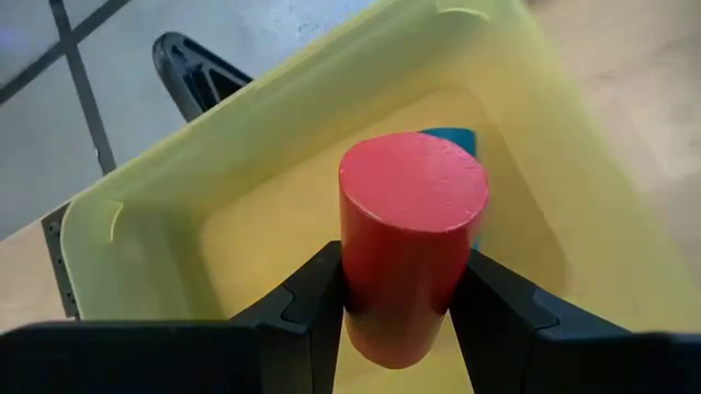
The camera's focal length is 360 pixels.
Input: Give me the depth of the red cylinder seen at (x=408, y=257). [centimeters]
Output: 6.6 centimeters
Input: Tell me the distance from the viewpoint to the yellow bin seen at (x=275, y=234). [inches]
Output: 7.4 inches
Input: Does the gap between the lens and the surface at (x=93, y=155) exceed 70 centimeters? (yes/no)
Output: Yes
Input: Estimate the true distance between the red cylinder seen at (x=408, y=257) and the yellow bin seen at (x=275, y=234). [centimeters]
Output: 13.3 centimeters
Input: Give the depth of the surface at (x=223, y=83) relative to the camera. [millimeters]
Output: 191 millimeters
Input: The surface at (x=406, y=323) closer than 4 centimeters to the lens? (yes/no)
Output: No
